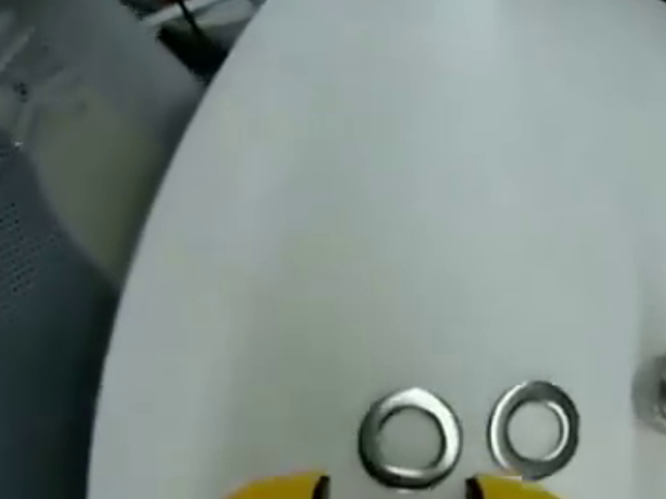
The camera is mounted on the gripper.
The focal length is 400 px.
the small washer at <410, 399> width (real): 3.4 centimeters
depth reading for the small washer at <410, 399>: 13.5 centimeters
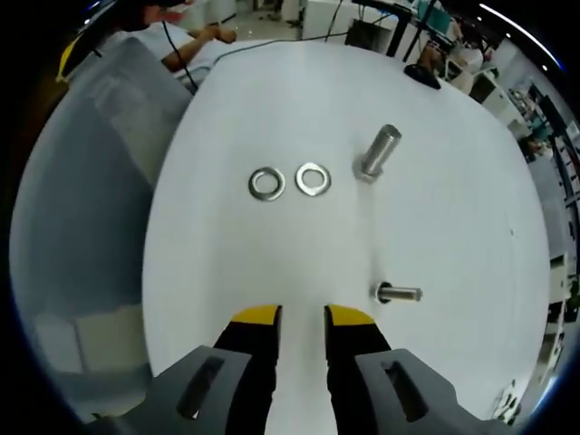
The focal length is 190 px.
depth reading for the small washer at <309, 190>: 17.8 centimeters
